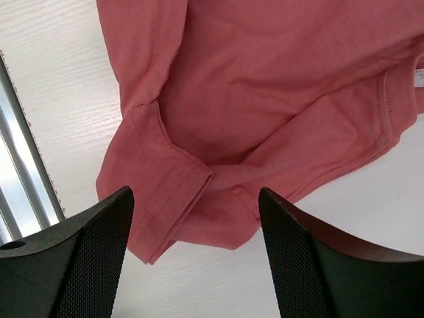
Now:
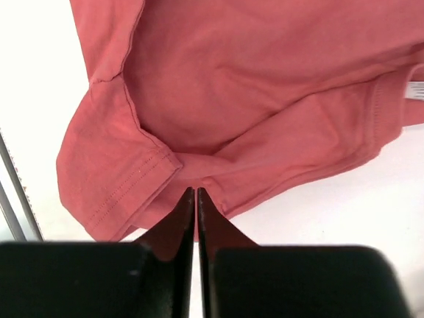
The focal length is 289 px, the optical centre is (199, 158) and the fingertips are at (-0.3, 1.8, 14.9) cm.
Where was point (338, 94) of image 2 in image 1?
[350, 91]
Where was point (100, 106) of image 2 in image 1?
[138, 127]
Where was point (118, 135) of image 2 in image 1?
[152, 154]
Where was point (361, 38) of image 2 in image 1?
[362, 38]
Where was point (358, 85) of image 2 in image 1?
[367, 81]
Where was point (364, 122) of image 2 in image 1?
[379, 113]
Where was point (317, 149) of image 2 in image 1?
[338, 145]
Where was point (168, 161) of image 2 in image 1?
[200, 170]
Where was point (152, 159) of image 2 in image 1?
[184, 171]
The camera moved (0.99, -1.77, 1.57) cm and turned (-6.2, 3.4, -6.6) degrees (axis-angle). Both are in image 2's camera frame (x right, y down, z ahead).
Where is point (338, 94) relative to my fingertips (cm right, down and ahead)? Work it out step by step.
Match in image 1: (350, 91)
Lens distortion: small
Corrected for the turn = (350, 91) rotated by (6.2, -3.4, 6.6) degrees = (341, 77)
Disparity in y = 77 - 94 = -17 px
Pixels from centre = 77 - 158 = -81 px
Depth = (focal length * move down - pixels from centre * move ahead) / disparity = (289 * (-1.77) - (-81) * 1.57) / (-17) = (-511.53 - (-127.17)) / (-17) = -384.36 / (-17) = 22.6 cm
Right of the camera: about 11.0 cm
Down from the camera: about -5.1 cm
From the fingertips = (right, down, depth) - fingertips = (11.0, -5.1, 22.6) - (-0.3, 1.8, 14.9) = (11.3, -6.9, 7.7) cm
Between the fingers? no
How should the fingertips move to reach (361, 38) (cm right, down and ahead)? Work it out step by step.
Match in image 1: (362, 38)
Lens distortion: small
Corrected for the turn = (362, 38) rotated by (6.2, -3.4, 6.6) degrees = (362, 24)
Disparity in y = 24 - 38 = -14 px
Pixels from centre = 24 - 158 = -134 px
Depth = (focal length * move down - pixels from centre * move ahead) / disparity = (289 * (-1.77) - (-134) * 1.57) / (-14) = (-511.53 - (-210.38)) / (-14) = -301.15 / (-14) = 21.5 cm
Right of the camera: about 12.1 cm
Down from the camera: about -9.1 cm
From the fingertips = (right, down, depth) - fingertips = (12.1, -9.1, 21.5) - (-0.3, 1.8, 14.9) = (12.4, -10.9, 6.6) cm
Between the fingers? no
